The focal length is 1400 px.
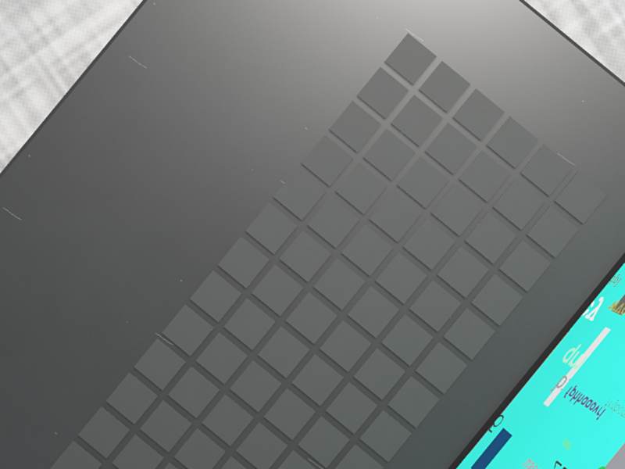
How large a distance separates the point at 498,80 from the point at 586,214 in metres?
0.069

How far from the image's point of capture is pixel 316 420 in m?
0.605

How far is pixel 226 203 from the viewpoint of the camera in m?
0.607

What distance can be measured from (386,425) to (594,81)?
0.174 m

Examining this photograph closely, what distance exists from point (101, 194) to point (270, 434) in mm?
127

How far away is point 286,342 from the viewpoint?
605 mm

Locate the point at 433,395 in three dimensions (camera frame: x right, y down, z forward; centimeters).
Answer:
(5.2, 6.9, 60.4)

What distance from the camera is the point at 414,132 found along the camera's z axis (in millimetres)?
606

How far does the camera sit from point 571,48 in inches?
23.91

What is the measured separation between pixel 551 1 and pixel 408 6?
65mm

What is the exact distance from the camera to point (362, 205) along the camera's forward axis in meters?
0.605

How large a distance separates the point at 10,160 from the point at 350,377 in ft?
0.583

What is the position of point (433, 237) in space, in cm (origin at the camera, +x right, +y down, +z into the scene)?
(5.3, 0.1, 60.5)

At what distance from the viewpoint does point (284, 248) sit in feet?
1.989

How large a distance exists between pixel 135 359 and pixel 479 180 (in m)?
0.168

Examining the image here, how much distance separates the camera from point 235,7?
1.993 feet

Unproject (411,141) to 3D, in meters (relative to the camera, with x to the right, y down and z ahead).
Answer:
(0.043, -0.040, 0.607)

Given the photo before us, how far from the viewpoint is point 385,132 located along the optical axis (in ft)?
1.988
